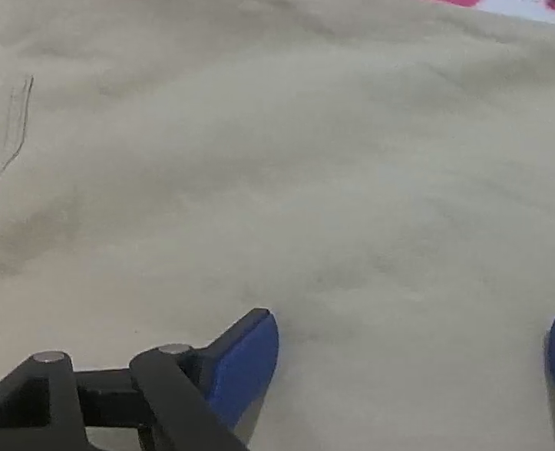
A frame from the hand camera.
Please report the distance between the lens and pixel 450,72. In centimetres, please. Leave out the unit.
21.5
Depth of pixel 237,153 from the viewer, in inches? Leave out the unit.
8.0
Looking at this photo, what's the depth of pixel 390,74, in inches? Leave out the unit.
8.6
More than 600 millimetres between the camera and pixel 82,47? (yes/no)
no
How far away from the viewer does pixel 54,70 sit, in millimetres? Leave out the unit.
234
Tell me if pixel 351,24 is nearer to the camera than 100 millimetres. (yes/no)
no
